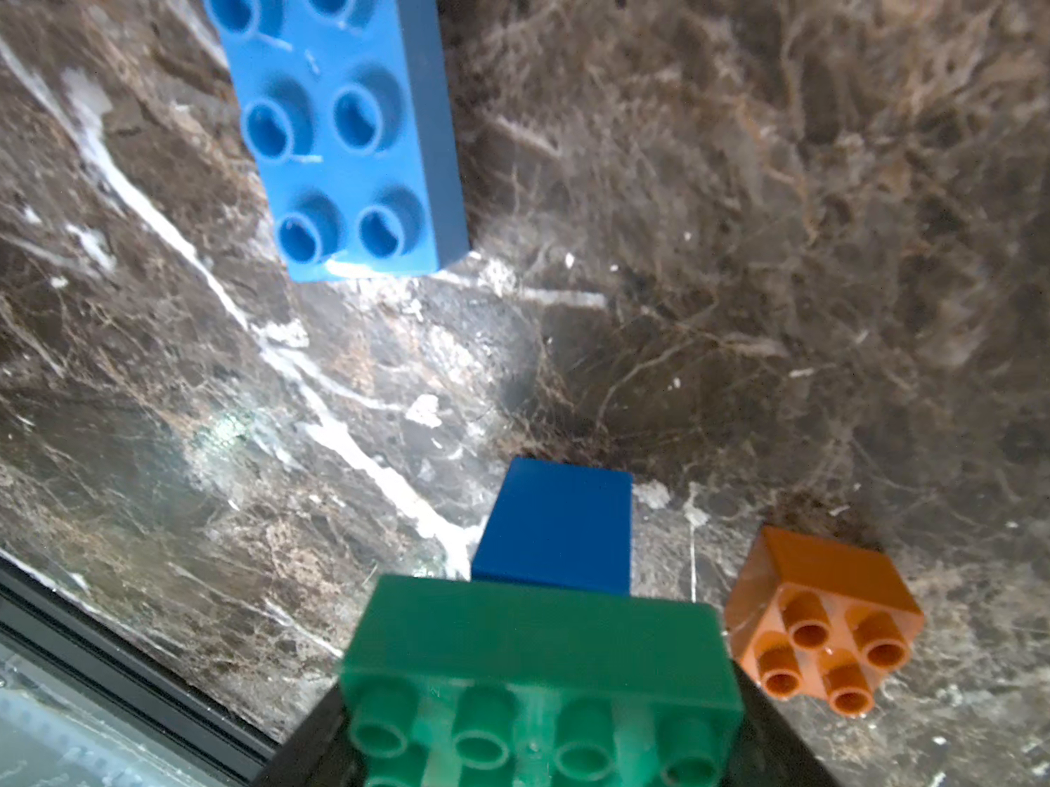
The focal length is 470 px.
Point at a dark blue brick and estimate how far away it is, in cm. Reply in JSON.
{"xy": [558, 525], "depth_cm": 10.6}
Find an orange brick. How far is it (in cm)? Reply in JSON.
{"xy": [824, 614], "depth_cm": 10.6}
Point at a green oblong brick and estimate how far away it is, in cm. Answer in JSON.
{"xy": [539, 657], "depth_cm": 7.8}
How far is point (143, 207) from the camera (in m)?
0.114
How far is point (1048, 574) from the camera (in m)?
0.115
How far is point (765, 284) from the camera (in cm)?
9.7
